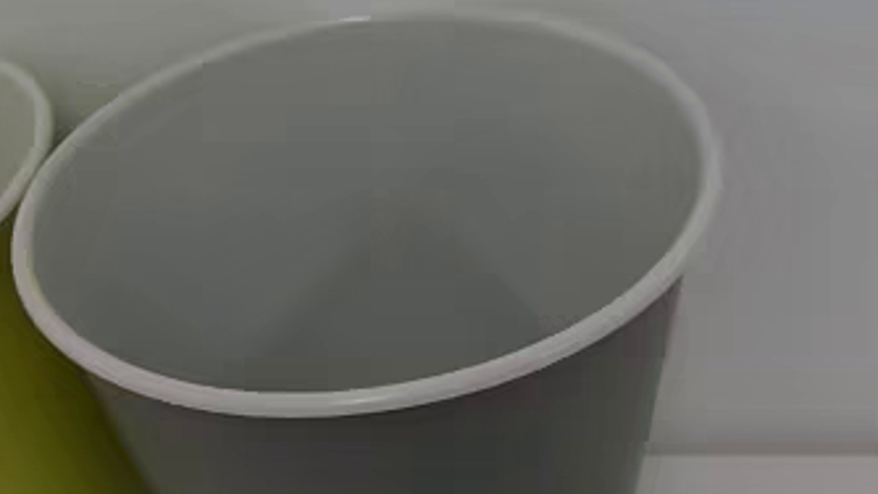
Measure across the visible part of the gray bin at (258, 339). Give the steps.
Physical span ≈ 19.3 cm
Endpoints: (17, 275), (644, 441)
Apparent span = √((644 - 17)² + (441 - 275)²) = 649 px
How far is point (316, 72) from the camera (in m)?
0.384
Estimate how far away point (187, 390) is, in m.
0.246
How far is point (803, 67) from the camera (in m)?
0.364
